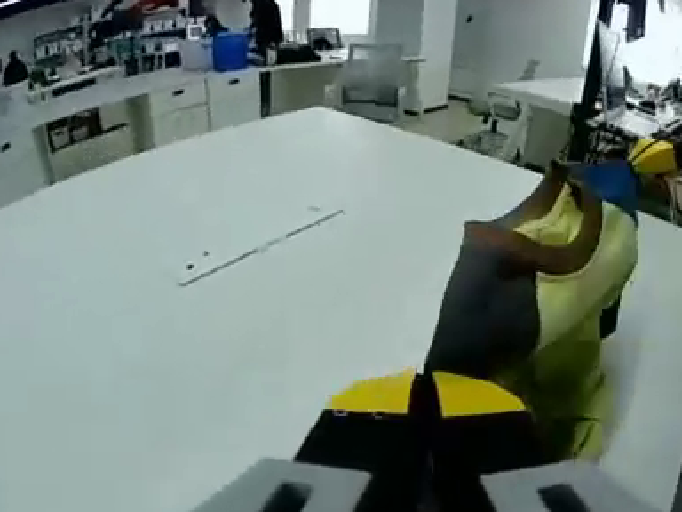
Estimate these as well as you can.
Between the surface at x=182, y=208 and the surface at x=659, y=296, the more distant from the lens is the surface at x=182, y=208.
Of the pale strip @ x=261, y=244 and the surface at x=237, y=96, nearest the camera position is the pale strip @ x=261, y=244.
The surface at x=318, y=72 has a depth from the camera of 288.2 cm.
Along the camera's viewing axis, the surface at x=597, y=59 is 72.6 cm out.
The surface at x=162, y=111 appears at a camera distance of 196.5 cm.
